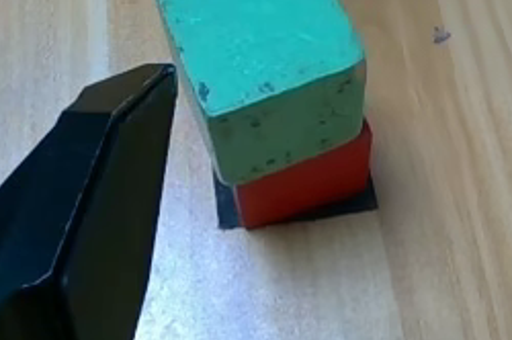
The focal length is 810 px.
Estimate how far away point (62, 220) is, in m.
0.09
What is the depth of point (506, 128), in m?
0.27
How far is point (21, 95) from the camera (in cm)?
27.2
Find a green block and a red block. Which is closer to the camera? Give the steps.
Green block: at (269, 52), depth ~ 19.3 cm
Red block: at (336, 175), depth ~ 23.6 cm
Compare the depths: 19.3 < 23.6
Closer: green block
